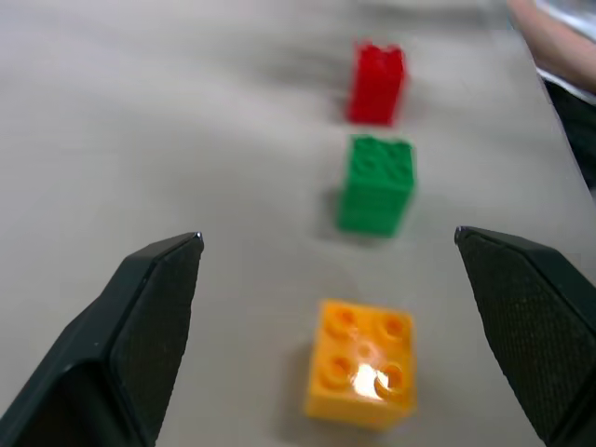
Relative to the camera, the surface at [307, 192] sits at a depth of 20 centimeters.
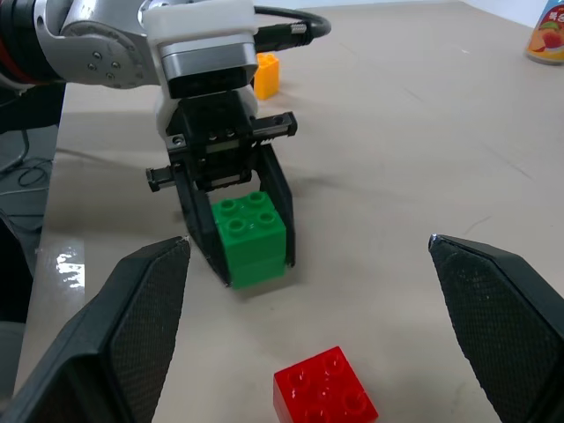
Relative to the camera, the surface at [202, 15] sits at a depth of 15 centimeters.
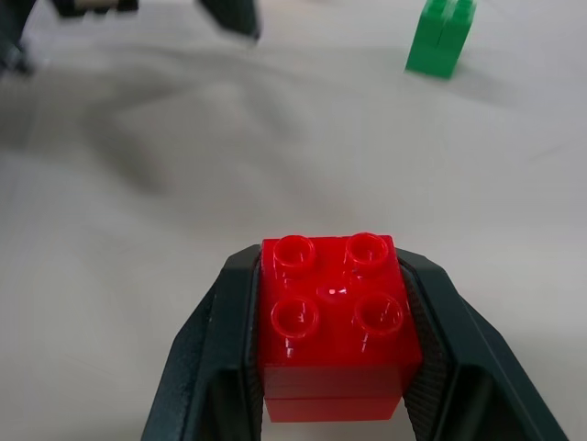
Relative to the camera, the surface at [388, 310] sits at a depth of 7 centimeters.
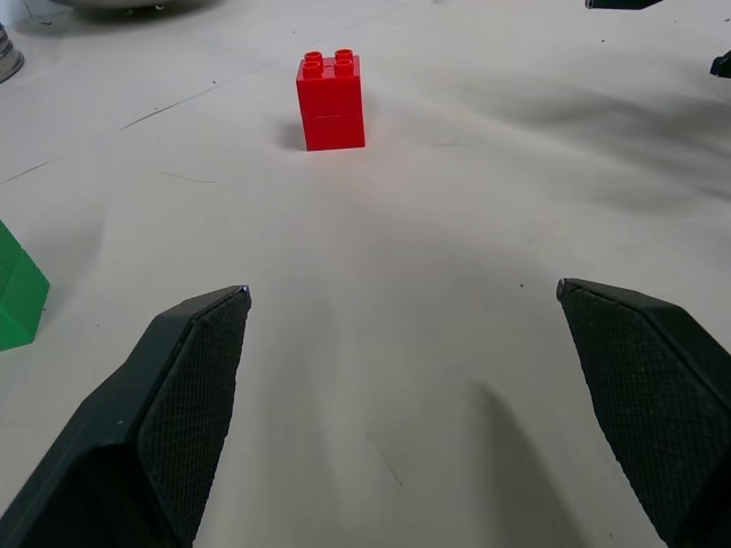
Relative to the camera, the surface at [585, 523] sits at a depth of 10 centimeters.
